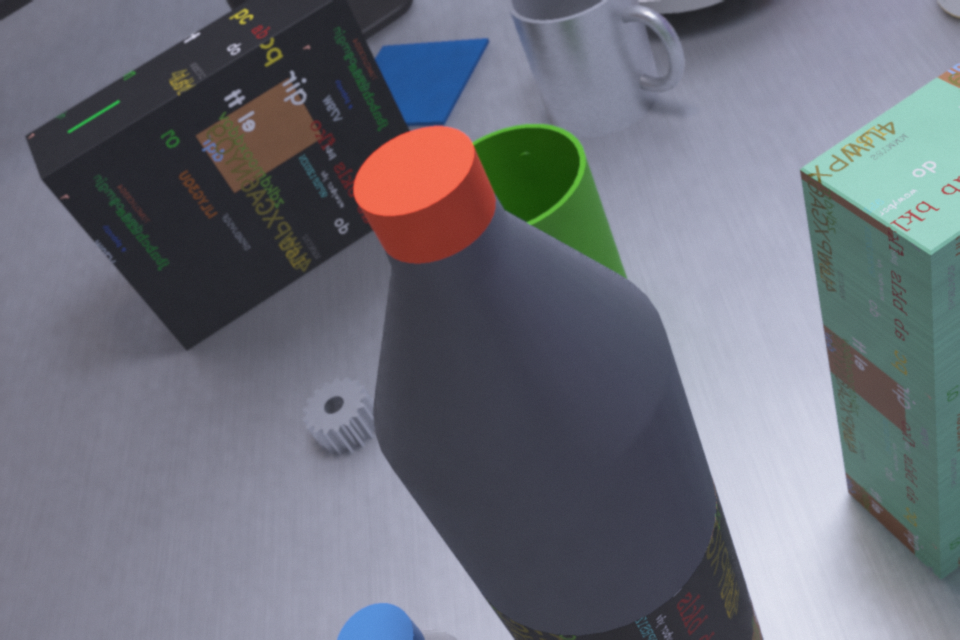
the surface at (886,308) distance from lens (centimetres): 35
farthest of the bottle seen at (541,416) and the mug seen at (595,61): mug
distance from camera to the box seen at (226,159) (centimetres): 66
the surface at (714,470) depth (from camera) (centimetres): 52
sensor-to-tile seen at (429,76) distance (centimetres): 84
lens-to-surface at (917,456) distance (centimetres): 40
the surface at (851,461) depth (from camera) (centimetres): 46
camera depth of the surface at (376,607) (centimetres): 37
